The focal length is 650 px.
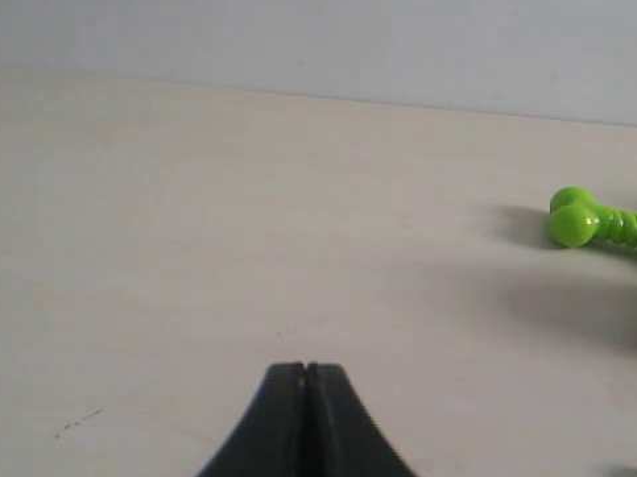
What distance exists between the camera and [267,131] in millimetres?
582

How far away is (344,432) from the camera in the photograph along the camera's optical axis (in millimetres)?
90

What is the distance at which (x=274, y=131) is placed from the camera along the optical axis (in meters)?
0.583

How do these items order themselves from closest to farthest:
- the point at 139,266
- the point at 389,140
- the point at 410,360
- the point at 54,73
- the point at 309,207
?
the point at 410,360
the point at 139,266
the point at 309,207
the point at 389,140
the point at 54,73

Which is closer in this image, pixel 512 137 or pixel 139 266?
pixel 139 266

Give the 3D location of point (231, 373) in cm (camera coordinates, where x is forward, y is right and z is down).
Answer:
(34.3, -4.6, 7.2)

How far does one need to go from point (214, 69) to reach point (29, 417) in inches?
16.56

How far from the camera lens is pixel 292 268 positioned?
42.2cm

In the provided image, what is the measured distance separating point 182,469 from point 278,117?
1.254 ft

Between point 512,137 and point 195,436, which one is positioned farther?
point 512,137

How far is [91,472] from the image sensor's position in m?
0.289

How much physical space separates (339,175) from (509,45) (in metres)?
0.230

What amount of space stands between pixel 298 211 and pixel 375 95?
0.227m

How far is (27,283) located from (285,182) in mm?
207

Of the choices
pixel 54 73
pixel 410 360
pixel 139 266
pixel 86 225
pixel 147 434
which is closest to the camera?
pixel 147 434

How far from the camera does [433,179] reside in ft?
1.758

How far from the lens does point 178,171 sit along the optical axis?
51.0 cm

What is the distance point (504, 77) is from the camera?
641mm

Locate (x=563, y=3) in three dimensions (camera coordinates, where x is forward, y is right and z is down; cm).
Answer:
(59.8, 22.2, -21.3)

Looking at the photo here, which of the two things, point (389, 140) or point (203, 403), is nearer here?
point (203, 403)

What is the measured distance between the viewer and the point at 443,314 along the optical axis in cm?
40.0

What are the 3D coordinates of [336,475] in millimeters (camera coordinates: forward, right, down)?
(80, 2, 29)

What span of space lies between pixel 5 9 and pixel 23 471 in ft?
1.601
